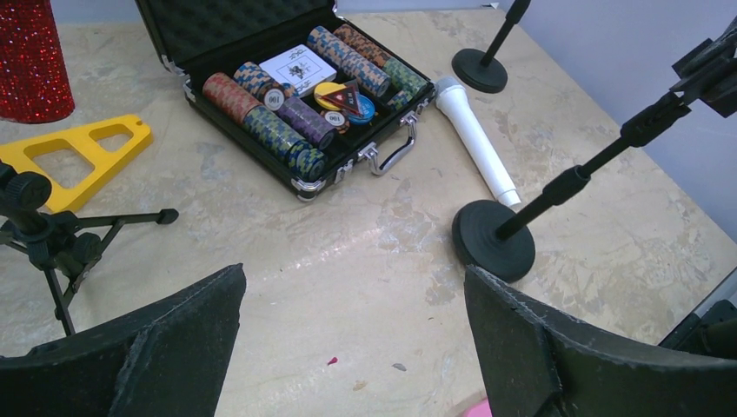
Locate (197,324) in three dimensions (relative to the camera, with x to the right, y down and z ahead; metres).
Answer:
(-0.051, 0.032, 0.106)

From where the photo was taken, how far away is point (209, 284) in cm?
11.6

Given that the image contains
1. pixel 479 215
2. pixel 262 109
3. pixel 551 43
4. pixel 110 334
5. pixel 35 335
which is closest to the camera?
pixel 110 334

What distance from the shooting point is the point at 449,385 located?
0.372m

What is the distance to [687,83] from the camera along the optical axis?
0.234 metres

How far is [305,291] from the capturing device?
0.381 meters

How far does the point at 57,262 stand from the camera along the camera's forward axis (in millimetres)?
265

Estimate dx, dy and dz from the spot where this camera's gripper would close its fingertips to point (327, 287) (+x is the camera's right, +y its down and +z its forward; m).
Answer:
(-0.041, 0.054, 0.242)

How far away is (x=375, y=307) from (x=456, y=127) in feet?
1.020

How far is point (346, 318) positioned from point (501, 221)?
0.771ft

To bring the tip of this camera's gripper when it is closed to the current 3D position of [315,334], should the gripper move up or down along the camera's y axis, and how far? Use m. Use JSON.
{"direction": "down", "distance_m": 0.095}

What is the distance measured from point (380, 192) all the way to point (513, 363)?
1.266ft

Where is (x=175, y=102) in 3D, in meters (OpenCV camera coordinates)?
(-0.246, -0.136, 0.460)

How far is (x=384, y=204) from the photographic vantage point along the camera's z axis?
0.469m

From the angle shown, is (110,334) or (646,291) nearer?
(110,334)

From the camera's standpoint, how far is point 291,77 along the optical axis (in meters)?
0.503

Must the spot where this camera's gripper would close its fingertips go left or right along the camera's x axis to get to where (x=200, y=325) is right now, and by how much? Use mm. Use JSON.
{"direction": "left", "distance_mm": 43}

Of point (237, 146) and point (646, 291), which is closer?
point (237, 146)

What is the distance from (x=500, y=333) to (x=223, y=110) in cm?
42.2

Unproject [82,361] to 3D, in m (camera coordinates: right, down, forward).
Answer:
(-0.050, 0.026, 0.064)

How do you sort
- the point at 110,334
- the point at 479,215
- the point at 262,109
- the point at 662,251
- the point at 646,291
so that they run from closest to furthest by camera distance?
the point at 110,334 → the point at 262,109 → the point at 479,215 → the point at 646,291 → the point at 662,251

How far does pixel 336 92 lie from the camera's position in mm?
513

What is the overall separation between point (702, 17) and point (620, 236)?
40.4 centimetres

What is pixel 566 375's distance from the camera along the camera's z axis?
0.073 meters

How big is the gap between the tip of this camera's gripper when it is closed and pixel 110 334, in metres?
0.084

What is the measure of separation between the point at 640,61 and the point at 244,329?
0.827 m
